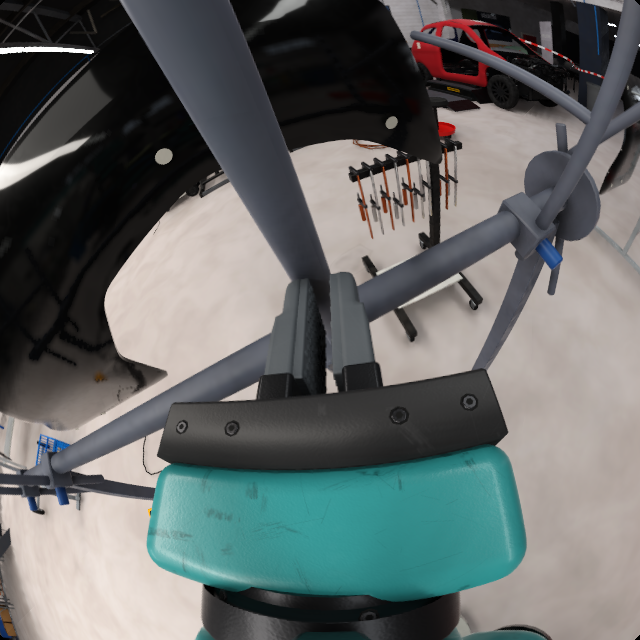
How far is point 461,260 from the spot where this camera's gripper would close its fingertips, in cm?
20.5

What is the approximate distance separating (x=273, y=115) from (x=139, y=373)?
2.595ft

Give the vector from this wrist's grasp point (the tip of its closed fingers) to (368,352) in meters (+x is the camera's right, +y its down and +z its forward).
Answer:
(0.011, 0.017, -0.049)

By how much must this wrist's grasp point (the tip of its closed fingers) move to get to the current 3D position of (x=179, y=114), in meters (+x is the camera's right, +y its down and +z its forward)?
(-0.164, -0.228, 0.085)

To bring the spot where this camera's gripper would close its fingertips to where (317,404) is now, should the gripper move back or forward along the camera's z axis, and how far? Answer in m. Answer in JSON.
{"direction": "back", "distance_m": 0.065}

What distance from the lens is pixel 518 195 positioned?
0.856 ft

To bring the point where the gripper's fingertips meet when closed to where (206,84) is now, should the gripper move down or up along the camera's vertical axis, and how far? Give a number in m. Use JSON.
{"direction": "up", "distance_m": 0.042}

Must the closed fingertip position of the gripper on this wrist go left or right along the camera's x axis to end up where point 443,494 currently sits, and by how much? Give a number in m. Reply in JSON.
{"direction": "right", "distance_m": 0.021}

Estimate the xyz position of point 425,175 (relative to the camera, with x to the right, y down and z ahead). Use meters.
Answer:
(0.954, -1.306, 2.078)

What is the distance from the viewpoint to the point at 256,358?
26.1cm

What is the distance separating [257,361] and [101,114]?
1.134 ft

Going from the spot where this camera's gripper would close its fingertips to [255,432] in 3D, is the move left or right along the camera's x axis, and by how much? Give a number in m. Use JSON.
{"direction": "left", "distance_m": 0.020}

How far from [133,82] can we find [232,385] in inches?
14.41

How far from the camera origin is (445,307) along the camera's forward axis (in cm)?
135.9

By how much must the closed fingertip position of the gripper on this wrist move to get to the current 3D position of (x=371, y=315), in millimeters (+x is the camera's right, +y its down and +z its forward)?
(47, 2, 133)

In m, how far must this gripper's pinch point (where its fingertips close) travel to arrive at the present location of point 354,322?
0.041

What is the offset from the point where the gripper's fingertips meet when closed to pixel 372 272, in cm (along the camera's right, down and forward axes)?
(29.2, -26.1, 135.6)

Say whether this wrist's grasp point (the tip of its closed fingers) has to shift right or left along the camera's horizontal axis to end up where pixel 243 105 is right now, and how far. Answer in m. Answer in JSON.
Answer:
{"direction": "left", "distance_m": 0.021}

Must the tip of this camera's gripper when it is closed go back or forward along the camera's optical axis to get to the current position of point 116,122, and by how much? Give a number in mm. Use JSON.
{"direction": "forward", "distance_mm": 56}

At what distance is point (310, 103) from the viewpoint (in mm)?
263
